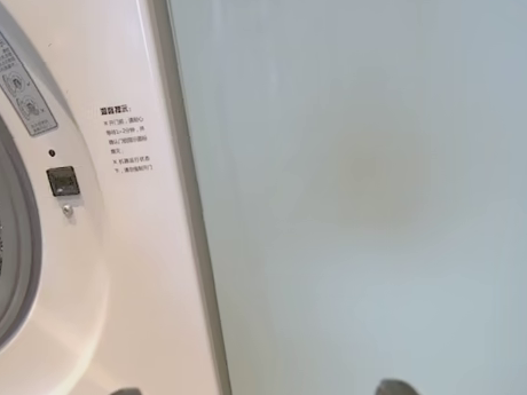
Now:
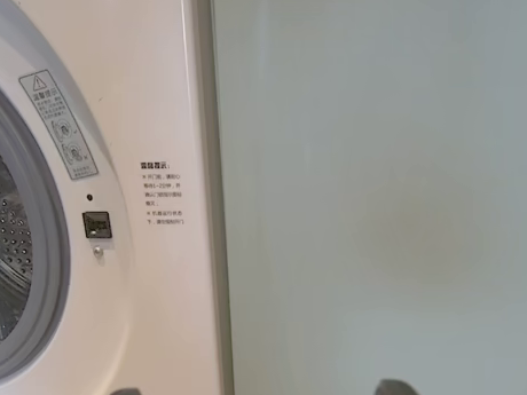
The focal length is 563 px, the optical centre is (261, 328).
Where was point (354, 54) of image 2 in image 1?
out of view
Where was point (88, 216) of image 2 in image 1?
[53, 173]
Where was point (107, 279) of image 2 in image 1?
[80, 238]
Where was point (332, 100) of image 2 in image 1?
[292, 22]
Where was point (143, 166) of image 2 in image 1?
[104, 112]
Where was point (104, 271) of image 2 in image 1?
[76, 230]
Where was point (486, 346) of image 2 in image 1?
[470, 265]
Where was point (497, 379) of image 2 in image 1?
[484, 298]
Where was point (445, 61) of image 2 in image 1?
out of view
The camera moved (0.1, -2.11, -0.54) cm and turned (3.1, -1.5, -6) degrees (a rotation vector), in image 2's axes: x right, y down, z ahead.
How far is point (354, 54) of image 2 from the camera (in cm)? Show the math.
In image 1: out of view, so can't triangulate
Depth ~ 35.4 cm
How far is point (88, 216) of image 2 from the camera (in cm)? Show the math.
In image 1: (53, 173)
Lens distortion: small
Without the rotation = (53, 173) rotated by (-3.1, 1.5, 6) degrees = (88, 187)
Shift in y = 187 - 216 = -29 px
Pixels from centre = 187 - 328 = -141 px
Depth = (focal length * move down - pixels from centre * move ahead) / shift = (563 * (-2.11) - (-141) * (-0.54)) / (-29) = (-1187.93 - 76.14) / (-29) = -1264.07 / (-29) = 43.6 cm
